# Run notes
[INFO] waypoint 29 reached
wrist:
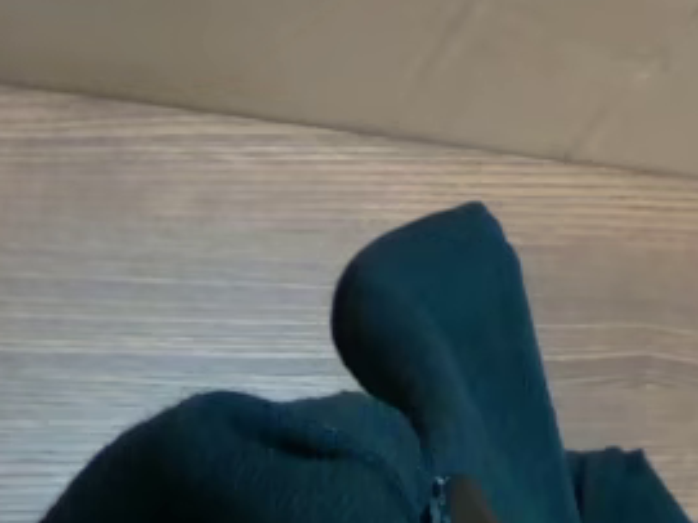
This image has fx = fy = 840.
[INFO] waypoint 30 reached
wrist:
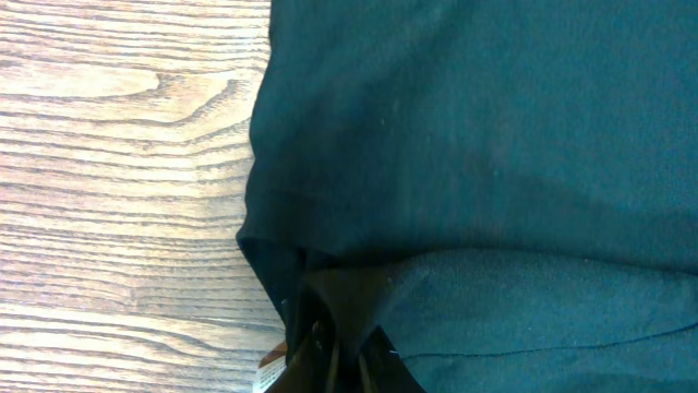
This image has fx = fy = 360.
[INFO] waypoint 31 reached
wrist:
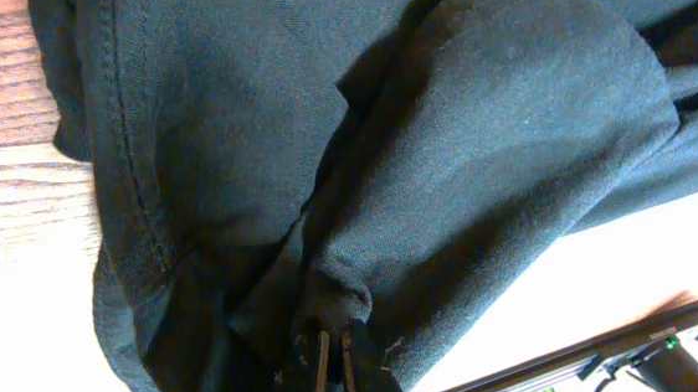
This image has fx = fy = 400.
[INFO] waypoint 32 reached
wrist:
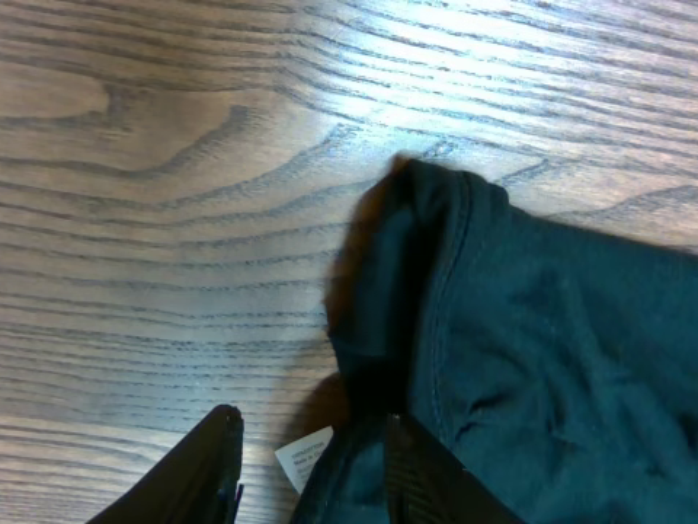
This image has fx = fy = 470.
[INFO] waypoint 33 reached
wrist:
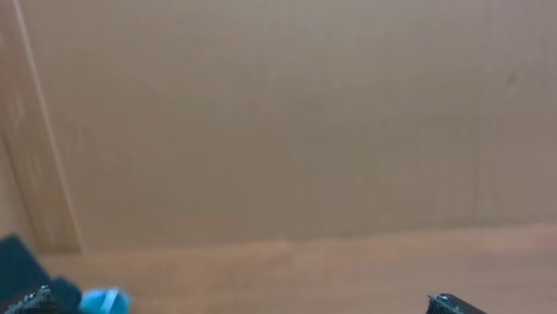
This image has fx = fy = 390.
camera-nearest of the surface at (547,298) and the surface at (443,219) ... The surface at (547,298).
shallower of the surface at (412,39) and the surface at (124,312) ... The surface at (124,312).
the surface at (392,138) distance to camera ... 0.61 metres.
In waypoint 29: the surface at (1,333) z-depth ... 0.43 metres.
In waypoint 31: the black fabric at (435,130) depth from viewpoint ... 0.14 metres.
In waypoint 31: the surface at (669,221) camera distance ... 0.36 metres.
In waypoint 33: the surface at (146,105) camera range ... 0.61 metres.
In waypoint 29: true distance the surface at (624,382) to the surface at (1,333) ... 0.37 metres.
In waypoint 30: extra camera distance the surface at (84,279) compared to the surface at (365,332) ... 0.10 metres.
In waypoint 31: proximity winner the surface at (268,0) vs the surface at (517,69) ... The surface at (268,0).
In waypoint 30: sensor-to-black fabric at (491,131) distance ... 0.17 metres.
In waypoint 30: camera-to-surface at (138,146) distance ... 0.17 metres.
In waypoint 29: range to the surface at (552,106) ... 0.56 metres.
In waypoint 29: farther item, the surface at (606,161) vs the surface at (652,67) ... The surface at (606,161).
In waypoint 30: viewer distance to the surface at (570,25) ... 0.17 metres.
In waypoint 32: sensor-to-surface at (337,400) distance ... 0.18 metres.
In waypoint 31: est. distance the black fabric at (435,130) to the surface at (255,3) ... 0.07 metres.
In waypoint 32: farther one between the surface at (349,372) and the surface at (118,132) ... The surface at (349,372).
